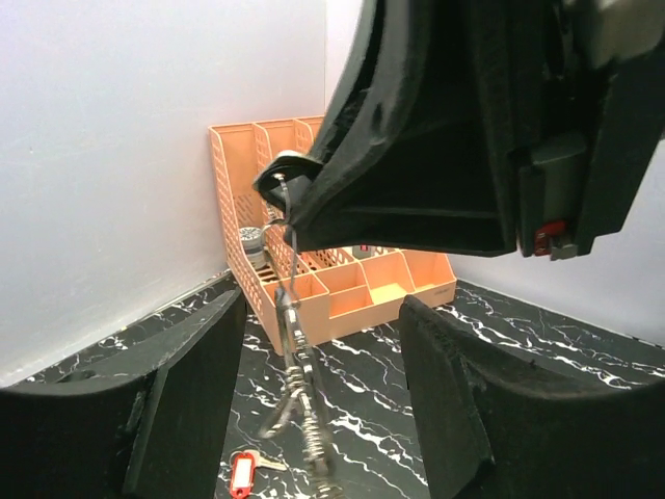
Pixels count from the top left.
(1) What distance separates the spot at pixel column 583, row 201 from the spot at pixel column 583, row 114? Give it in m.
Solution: approx 0.022 metres
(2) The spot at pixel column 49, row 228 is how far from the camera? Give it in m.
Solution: I'd estimate 0.563 metres.
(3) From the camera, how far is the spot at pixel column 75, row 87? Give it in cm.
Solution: Roughly 54.4 centimetres from the viewpoint.
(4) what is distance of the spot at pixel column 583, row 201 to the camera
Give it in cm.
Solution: About 9.1 centimetres.
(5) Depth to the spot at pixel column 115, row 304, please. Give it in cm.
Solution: The camera is 66.3 centimetres from the spot at pixel column 115, row 304.
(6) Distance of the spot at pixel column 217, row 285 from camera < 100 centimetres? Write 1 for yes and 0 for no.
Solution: 1
